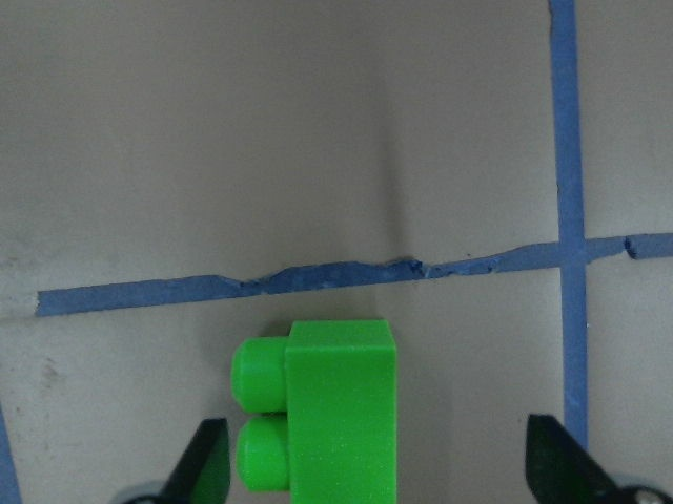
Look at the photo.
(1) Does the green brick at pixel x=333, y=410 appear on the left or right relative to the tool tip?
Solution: left
